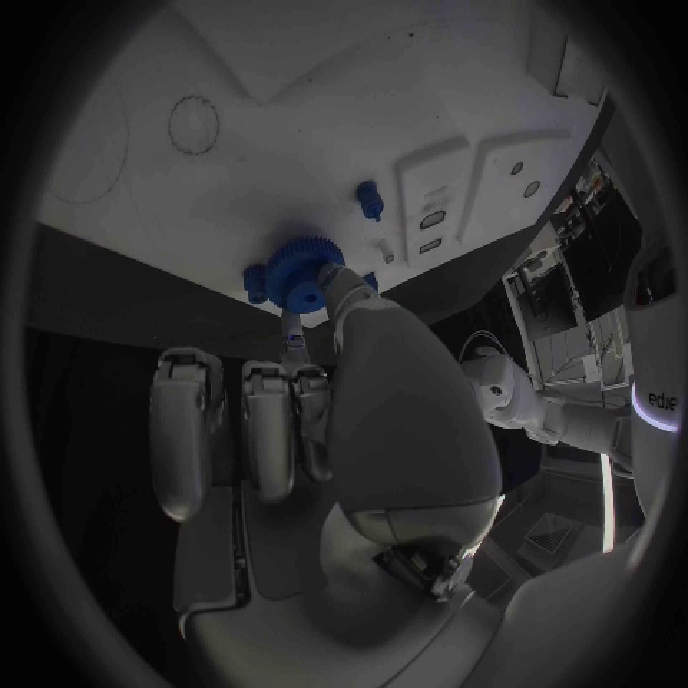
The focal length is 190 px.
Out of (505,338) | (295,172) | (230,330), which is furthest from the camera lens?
(505,338)

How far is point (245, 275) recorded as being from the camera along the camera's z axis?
13.9cm

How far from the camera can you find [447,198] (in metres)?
0.120

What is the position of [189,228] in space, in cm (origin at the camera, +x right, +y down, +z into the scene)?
(-9.1, -5.6, 8.7)

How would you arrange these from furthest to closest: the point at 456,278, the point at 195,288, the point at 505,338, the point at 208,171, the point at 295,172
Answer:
1. the point at 505,338
2. the point at 456,278
3. the point at 195,288
4. the point at 295,172
5. the point at 208,171

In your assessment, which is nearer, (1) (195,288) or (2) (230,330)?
(1) (195,288)

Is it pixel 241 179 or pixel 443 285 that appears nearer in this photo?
pixel 241 179

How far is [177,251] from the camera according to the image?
9.5cm

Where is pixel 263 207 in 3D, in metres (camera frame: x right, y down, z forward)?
(-0.046, -0.066, 0.099)

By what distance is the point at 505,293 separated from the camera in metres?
1.129

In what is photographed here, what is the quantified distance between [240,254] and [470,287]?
0.460 metres

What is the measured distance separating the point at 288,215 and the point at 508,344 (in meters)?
1.611

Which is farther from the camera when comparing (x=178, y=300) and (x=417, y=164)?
(x=178, y=300)

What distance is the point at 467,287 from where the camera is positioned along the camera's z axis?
1.242ft

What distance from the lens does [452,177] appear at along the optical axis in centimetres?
10.2

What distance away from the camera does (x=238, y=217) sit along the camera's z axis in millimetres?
98

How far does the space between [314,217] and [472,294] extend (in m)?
0.504

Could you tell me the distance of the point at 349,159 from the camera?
0.089 meters

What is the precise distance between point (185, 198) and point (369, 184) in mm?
107

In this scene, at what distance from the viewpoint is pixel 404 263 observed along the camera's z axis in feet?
0.694

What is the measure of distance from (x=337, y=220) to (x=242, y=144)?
7.8 centimetres

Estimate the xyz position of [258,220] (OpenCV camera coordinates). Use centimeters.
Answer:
(-5.1, -6.3, 10.6)

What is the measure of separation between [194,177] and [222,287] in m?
0.092
